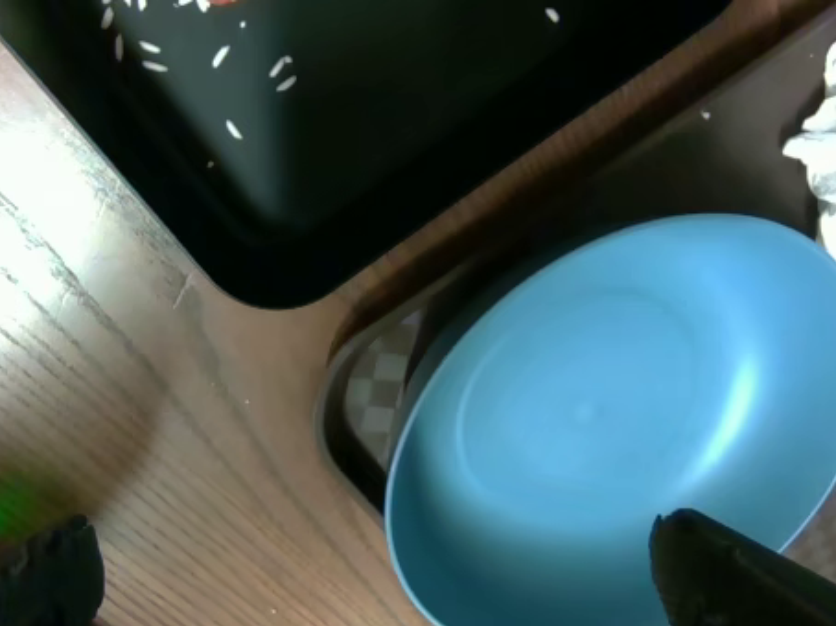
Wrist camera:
my fingertips and the brown tray located at x=709, y=166, less than 40 centimetres apart?
yes
Where does the black tray located at x=402, y=118 sit relative to the end effector, in its frame, along all three axes? Use centimetres. Reply in plain English.
To get to the black tray located at x=402, y=118: 1.1 centimetres right, 4.8 centimetres up and 14.4 centimetres forward.
